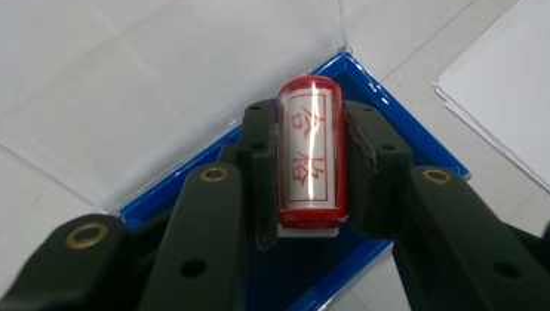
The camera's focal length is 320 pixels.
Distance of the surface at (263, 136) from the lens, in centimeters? That's 9.2 centimeters.
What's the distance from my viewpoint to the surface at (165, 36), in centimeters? Maybe 18.8 centimeters.
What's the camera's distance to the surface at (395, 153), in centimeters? 8.0 centimeters from the camera.
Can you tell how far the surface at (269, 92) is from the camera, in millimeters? Roughly 174 millimeters from the viewpoint.
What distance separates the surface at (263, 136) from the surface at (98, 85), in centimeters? Roughly 13.1 centimeters in a straight line.
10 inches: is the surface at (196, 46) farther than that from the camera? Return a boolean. false
